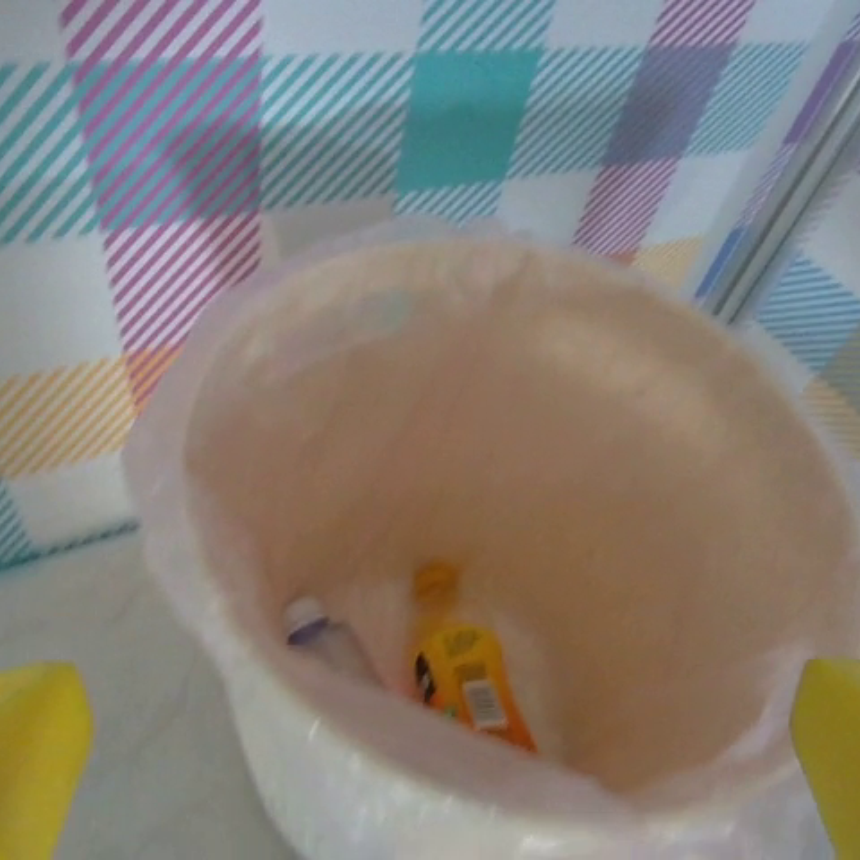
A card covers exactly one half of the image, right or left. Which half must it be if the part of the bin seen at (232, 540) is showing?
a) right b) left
a

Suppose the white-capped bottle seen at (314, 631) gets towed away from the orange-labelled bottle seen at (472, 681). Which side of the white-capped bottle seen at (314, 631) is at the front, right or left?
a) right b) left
b

